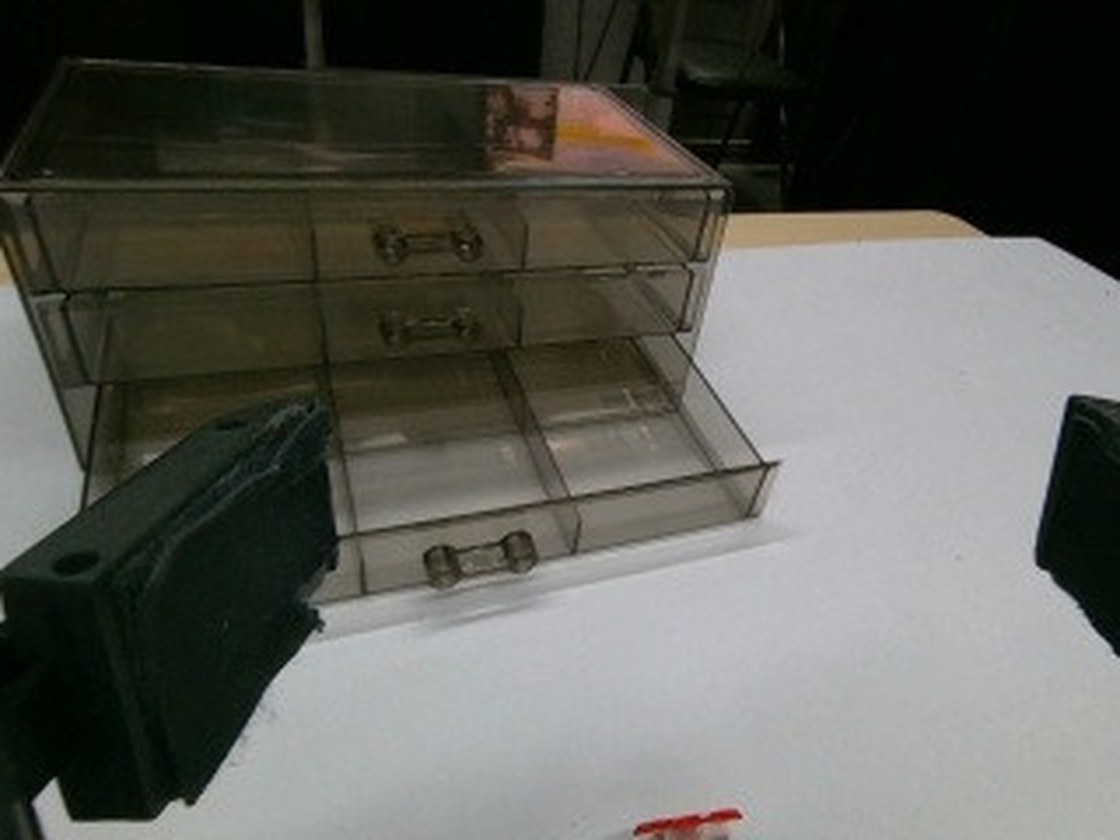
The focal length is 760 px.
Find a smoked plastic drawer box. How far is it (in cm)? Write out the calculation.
Location: (407, 246)
Edges: (34, 321), (691, 349)
Span in pixels = sqrt((691 - 34)^2 + (349 - 321)^2) = 658 px
Actual span ≈ 23.1 cm
Distance from the camera = focal length * actual span / span in pixels = 760 * 23.1 / 658 = 26.7 cm
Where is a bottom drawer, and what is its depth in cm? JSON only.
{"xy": [526, 456], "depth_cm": 30.4}
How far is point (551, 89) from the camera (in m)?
0.360
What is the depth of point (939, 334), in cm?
45.2
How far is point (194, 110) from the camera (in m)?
0.280
